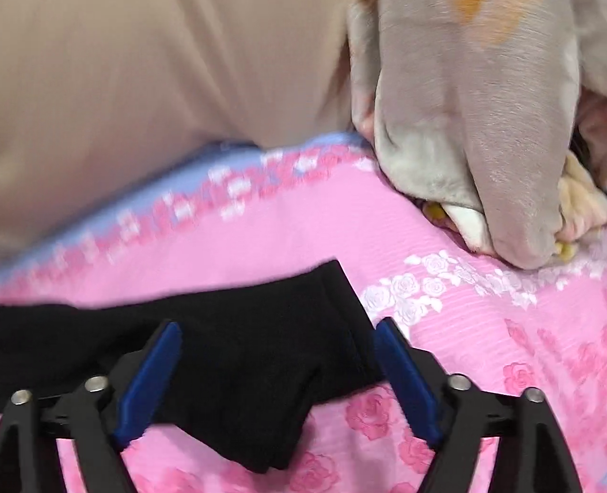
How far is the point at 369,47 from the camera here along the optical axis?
12.16 inches

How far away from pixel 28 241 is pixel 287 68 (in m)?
0.719

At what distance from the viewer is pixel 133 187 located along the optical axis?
1.677ft

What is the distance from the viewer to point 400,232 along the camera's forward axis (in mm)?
283

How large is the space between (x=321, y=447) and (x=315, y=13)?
49.0 centimetres

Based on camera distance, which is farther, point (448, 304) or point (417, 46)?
point (417, 46)

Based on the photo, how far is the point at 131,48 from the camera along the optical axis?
0.299 metres

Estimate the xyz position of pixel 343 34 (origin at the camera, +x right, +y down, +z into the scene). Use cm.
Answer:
(6.7, -31.5, 35.3)

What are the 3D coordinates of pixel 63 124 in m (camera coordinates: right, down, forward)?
(-0.378, -0.198, 0.322)

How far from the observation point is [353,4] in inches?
11.10

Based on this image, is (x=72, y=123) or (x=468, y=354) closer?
(x=468, y=354)

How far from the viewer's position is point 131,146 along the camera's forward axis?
414mm

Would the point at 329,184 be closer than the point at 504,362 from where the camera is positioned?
No

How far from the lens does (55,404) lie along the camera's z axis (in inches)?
2.12

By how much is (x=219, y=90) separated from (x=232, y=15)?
0.411 feet

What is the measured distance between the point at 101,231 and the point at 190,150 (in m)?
0.230

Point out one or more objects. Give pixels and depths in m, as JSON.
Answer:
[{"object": "grey plush blanket", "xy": [465, 117], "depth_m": 0.262}, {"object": "sheet", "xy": [512, 330], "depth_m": 0.175}]

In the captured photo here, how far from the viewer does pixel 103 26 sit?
25.4cm
